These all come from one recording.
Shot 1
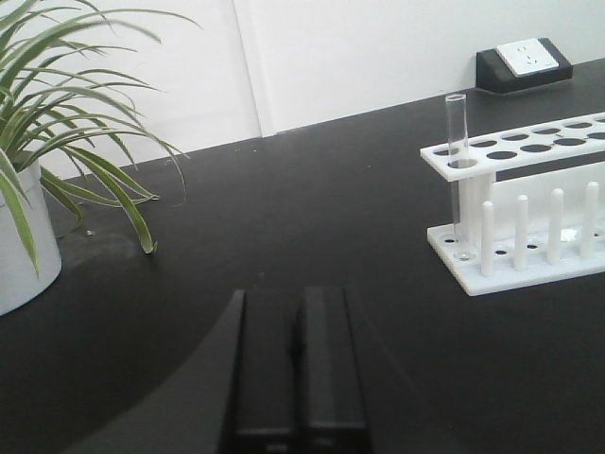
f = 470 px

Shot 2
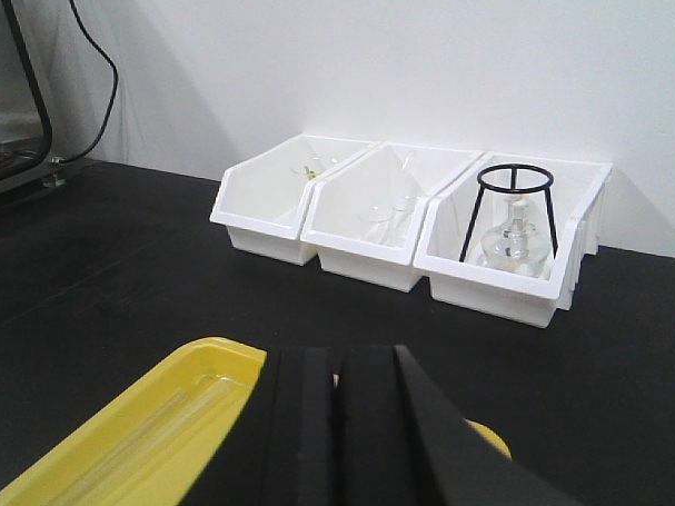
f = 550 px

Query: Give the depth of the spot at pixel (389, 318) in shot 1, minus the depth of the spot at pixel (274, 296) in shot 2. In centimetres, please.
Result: -31.7
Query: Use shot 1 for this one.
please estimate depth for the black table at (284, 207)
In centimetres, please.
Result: 59.4
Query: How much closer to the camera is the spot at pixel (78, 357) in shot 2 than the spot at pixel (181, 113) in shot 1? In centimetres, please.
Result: 24.3
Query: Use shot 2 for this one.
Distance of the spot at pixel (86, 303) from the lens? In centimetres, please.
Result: 71.8
